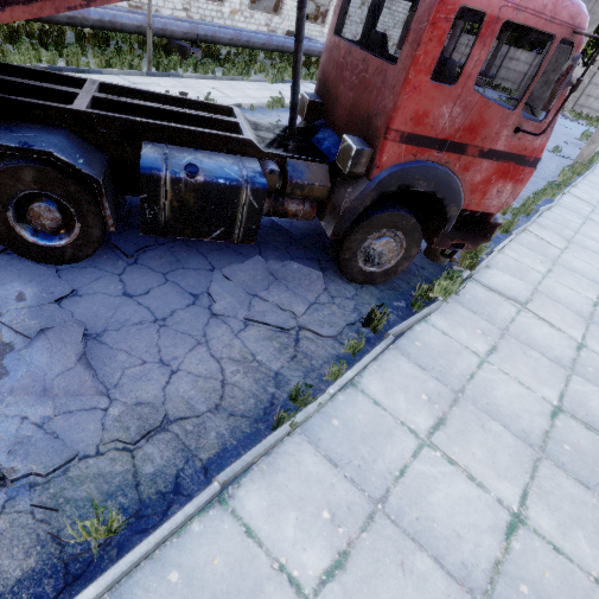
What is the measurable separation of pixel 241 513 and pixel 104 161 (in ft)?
13.2

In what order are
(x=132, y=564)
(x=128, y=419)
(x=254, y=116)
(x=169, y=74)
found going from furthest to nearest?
(x=169, y=74)
(x=254, y=116)
(x=128, y=419)
(x=132, y=564)

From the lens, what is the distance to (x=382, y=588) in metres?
2.82

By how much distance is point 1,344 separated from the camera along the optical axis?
11.5ft

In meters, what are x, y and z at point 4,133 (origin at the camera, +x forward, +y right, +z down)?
(3.74, -3.00, -1.67)

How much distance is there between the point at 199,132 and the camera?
15.2ft

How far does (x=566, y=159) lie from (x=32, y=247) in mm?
23334

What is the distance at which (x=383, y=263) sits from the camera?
5792 millimetres

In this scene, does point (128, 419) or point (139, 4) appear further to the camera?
point (139, 4)

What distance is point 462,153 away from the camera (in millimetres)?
4886

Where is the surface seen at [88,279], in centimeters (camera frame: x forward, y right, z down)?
(456, -264, -24)

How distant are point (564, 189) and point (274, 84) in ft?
39.1

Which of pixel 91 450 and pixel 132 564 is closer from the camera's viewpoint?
pixel 132 564

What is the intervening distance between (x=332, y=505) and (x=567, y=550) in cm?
223

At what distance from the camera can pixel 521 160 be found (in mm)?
5180

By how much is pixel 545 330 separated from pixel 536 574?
4.24m

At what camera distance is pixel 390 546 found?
3.09 m

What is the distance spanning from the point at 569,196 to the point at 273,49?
14388 mm

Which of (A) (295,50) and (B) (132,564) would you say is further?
(A) (295,50)

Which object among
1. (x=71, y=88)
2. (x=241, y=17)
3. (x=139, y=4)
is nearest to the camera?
(x=71, y=88)

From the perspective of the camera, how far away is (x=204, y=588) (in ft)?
8.17

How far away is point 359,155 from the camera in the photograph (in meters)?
4.74

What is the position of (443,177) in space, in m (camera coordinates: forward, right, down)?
(4.97, 1.76, -1.50)
